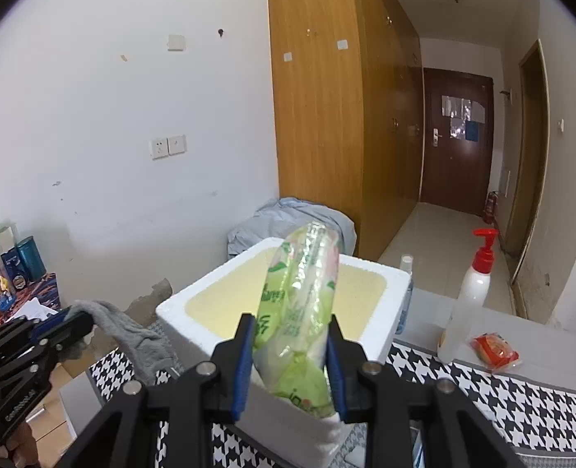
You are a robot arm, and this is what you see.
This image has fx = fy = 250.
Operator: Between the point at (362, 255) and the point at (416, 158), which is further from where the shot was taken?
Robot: The more distant is the point at (416, 158).
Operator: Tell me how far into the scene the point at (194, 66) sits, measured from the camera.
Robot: Close to 0.96 metres.
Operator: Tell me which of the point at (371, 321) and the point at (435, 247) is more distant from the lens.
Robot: Farther: the point at (435, 247)
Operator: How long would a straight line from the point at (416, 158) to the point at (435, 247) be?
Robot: Estimated: 1.26 metres.
